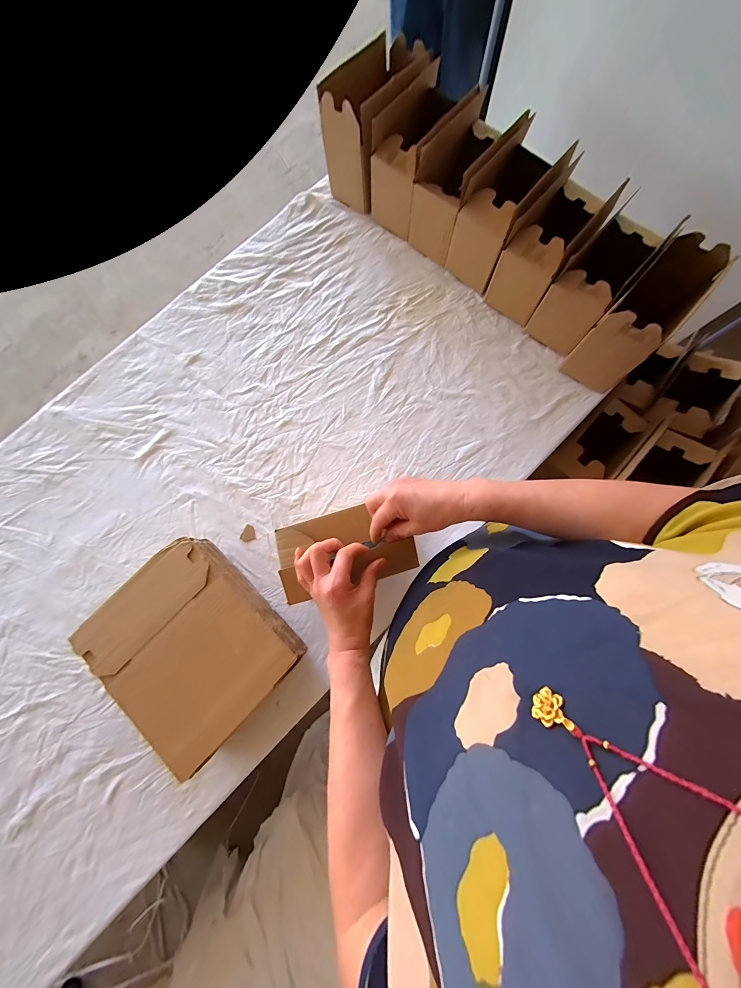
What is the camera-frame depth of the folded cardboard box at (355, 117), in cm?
70.5
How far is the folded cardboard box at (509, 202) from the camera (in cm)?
66.7
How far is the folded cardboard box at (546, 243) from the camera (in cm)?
66.4
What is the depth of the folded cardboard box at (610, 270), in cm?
65.9
